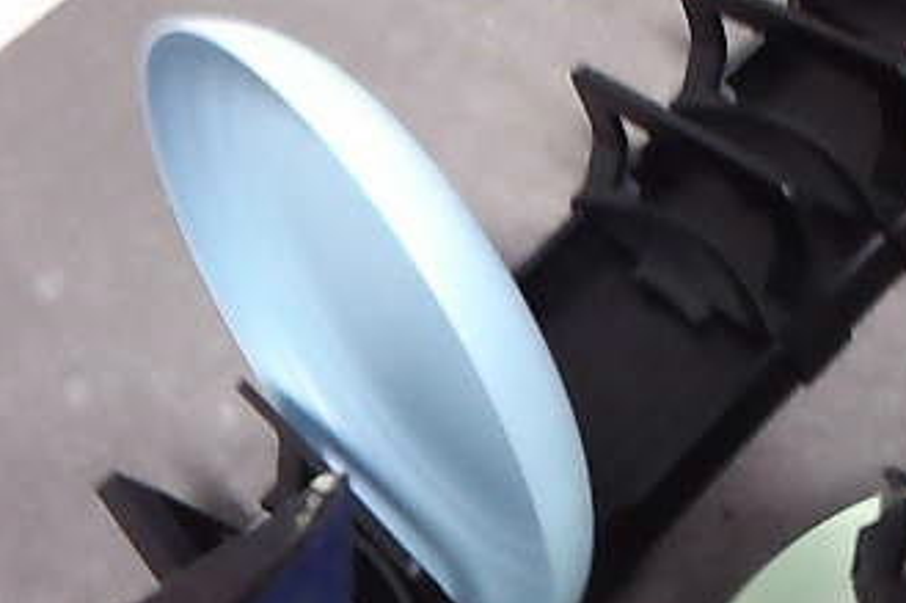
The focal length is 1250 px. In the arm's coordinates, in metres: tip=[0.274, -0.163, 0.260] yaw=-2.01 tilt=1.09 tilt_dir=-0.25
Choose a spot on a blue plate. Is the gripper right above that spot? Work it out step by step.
Blue plate: pixel (375, 318)
Going straight down, the gripper lands: below the image
Gap right in the image ≈ -0.137 m
Gap up in the image ≈ 0.180 m
Image right, in the arm's axes = (cos(yaw), sin(yaw)) = (cos(-2.01), sin(-2.01)) = (-0.425, -0.905)
Image up, in the arm's axes = (-sin(yaw), cos(yaw)) = (0.905, -0.425)
Move = gap right · image right + gap up · image up = -0.137 · (-0.425, -0.905) + 0.180 · (0.905, -0.425) = (0.221, 0.047) m
Goal = tip + move = (0.274, -0.163) + (0.221, 0.047) = (0.495, -0.116) m
Distance to move = √(0.221² + 0.047²) = 0.226 m
Lined up (within 0.02 m)? 0.226 ≥ 0.02, so no
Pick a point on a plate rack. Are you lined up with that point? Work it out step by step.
Plate rack: pixel (731, 265)
Going straight down, the gripper lands: below the image
Gap right in the image ≈ -0.033 m
Gap up in the image ≈ 0.213 m
Image right, in the arm's axes = (cos(yaw), sin(yaw)) = (cos(-2.01), sin(-2.01)) = (-0.425, -0.905)
Image up, in the arm's axes = (-sin(yaw), cos(yaw)) = (0.905, -0.425)
Move = gap right · image right + gap up · image up = -0.033 · (-0.425, -0.905) + 0.213 · (0.905, -0.425) = (0.207, -0.061) m
Goal = tip + move = (0.274, -0.163) + (0.207, -0.061) = (0.481, -0.224) m
Distance to move = √(0.207² + (-0.061)²) = 0.216 m
Lined up (within 0.02 m)? 0.216 ≥ 0.02, so no
